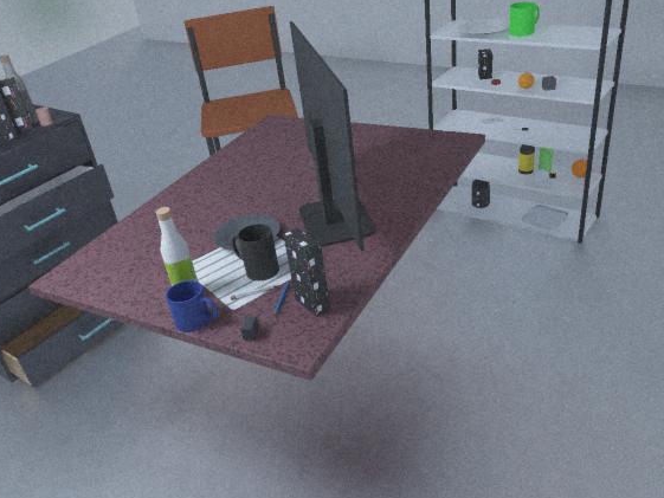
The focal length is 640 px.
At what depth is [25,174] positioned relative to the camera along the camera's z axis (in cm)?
211.0

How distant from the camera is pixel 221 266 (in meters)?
1.57

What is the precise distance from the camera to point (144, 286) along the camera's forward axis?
5.055ft

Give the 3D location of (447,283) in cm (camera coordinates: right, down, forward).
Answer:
(44.6, 13.2, 245.5)

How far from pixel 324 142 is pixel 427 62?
119.9 centimetres

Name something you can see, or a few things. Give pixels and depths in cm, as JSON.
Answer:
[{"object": "box", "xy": [307, 271], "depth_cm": 130.9}, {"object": "monitor", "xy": [329, 152], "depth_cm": 151.8}, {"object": "bottle", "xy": [174, 250], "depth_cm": 138.7}, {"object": "mug", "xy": [191, 310], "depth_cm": 134.6}]

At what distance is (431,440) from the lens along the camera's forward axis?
184.3 centimetres

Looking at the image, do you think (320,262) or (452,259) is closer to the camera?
(320,262)

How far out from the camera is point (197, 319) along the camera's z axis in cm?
136.4

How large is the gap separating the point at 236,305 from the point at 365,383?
0.77 m

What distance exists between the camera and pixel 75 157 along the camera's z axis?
7.364 feet

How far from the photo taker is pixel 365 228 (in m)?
1.62

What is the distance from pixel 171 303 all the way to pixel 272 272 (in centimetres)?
26.5

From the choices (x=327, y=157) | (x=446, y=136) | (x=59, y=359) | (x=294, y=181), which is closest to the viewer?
(x=327, y=157)

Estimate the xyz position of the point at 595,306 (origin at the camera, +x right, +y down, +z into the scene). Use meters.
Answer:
(0.925, 0.203, 2.244)

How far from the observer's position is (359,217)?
135.4 cm

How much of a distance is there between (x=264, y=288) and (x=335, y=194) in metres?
0.30

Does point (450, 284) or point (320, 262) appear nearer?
point (320, 262)
